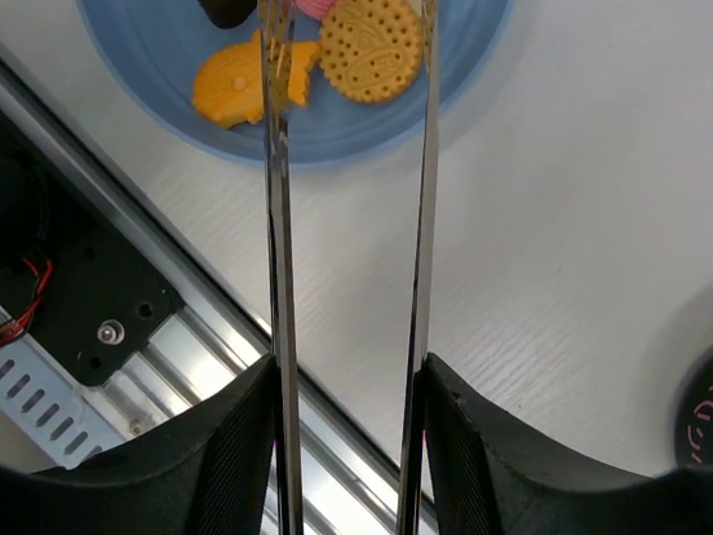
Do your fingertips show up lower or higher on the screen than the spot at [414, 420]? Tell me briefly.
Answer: The fingertips are higher in the shot.
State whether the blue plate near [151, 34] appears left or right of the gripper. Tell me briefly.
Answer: Left!
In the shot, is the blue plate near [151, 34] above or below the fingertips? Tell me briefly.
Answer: In the shot, the blue plate near [151, 34] is above the fingertips.
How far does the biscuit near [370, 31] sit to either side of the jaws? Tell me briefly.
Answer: Something like 0.008 m to the right.
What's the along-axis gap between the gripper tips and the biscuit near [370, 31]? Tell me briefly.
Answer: About 0.146 m.
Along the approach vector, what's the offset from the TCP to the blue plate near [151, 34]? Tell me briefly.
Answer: About 0.165 m along the axis.
